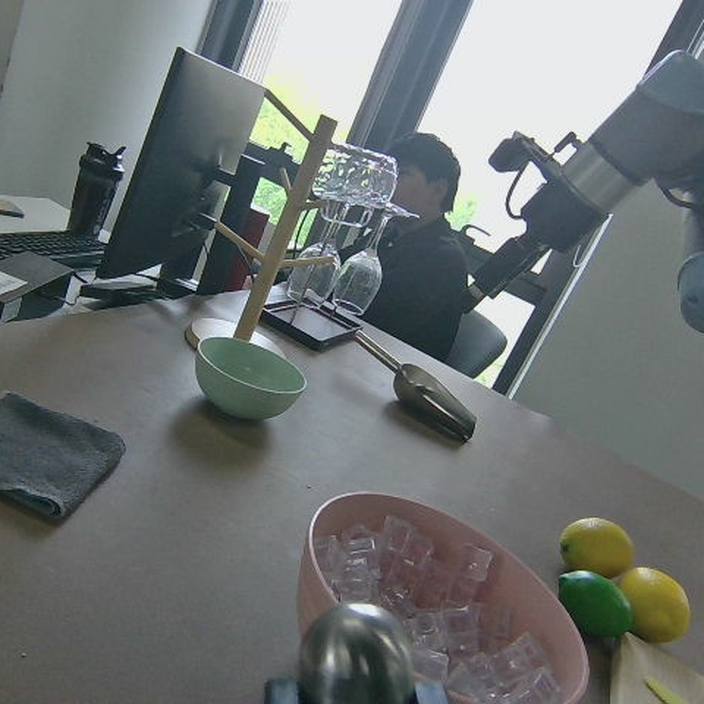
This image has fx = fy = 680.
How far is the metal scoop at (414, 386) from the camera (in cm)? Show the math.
Actual span ~ 24.0 cm
Edge pixels: (357, 332), (469, 437)
Apparent span = sqrt((469 - 357)**2 + (437 - 332)**2) = 154 px
Distance from the camera = focal length * actual span / apparent span = 680 * 24.0 / 154 = 106.0 cm
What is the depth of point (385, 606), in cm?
49.2
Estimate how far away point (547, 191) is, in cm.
73.6
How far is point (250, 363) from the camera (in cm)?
84.3
